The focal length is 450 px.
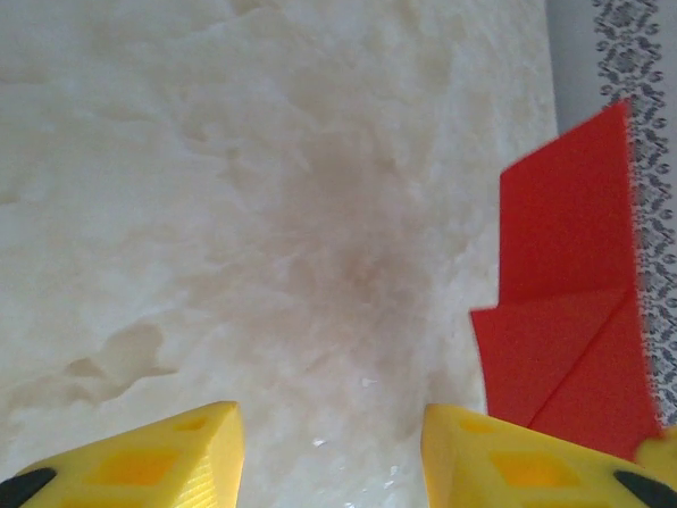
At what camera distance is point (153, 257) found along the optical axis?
0.20 meters

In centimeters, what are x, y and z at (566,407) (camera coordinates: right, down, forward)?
(11.5, 7.8, 22.5)

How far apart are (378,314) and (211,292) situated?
0.430 feet

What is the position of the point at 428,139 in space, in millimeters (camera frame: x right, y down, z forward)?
(73, -93, 366)

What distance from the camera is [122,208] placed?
18.8 centimetres

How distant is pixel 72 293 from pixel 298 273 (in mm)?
119

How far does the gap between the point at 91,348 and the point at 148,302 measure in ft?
0.10

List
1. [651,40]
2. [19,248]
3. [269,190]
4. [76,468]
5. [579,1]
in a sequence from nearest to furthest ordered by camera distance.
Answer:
[76,468], [19,248], [269,190], [651,40], [579,1]

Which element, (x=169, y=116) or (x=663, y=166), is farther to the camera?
(x=663, y=166)

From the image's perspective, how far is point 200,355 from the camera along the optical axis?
211mm

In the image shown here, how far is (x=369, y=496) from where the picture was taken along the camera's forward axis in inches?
11.54

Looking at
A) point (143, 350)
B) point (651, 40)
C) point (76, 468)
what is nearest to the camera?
point (76, 468)

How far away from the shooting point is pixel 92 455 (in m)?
0.07

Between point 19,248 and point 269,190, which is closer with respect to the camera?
point 19,248

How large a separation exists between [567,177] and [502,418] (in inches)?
5.39

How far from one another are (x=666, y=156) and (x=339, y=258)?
1.733ft

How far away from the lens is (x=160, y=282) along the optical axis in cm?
19.9

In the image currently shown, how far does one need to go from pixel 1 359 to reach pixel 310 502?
0.18m

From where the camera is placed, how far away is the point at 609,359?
209 millimetres

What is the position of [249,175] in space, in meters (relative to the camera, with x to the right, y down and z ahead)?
(-0.047, -0.041, 0.237)

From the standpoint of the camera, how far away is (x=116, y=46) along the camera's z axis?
0.19 meters

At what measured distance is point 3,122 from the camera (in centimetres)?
15.9
